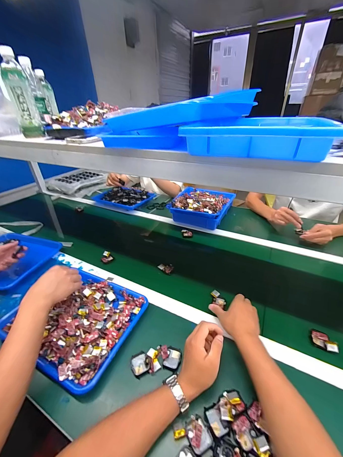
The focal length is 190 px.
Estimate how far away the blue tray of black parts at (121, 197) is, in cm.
121.1
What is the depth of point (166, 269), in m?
0.685
